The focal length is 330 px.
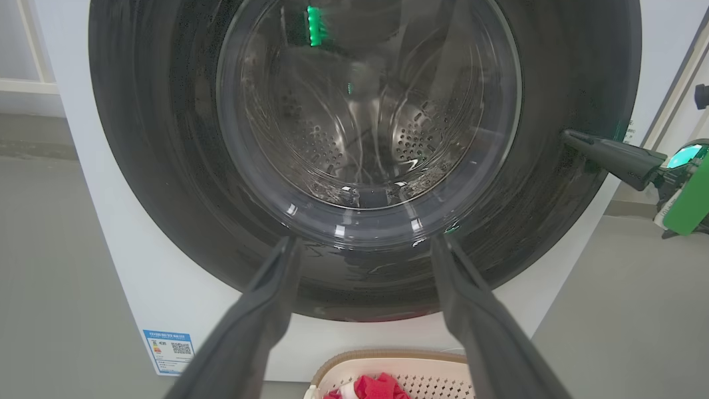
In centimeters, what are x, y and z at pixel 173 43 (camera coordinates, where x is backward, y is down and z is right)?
(-28.4, -13.4, -15.5)

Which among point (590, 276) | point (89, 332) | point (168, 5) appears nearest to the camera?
point (168, 5)

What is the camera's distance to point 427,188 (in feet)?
1.344

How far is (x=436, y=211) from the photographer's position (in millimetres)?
407

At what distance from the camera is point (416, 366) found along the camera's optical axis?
1.618ft

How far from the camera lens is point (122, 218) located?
15.41 inches

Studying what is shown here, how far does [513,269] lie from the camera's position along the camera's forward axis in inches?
15.06

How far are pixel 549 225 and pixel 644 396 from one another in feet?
1.918

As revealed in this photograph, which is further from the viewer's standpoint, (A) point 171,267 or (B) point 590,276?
(B) point 590,276

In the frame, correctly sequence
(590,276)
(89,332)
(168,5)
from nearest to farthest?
(168,5), (89,332), (590,276)

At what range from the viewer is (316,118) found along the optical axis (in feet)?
1.265

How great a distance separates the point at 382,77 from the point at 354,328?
0.352 m

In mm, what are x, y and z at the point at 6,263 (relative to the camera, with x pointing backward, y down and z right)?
(-769, 155, -850)

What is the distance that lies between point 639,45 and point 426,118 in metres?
0.200

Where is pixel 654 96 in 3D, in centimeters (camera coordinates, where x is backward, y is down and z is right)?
(-32.2, -11.0, 31.7)

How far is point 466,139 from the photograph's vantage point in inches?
14.63

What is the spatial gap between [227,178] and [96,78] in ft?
0.468

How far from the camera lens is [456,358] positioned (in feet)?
1.586

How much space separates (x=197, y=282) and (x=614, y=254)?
1.285 meters

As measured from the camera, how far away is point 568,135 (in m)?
0.300

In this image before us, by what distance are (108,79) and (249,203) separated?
6.80 inches

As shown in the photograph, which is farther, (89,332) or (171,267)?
(89,332)

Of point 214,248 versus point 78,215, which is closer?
point 214,248
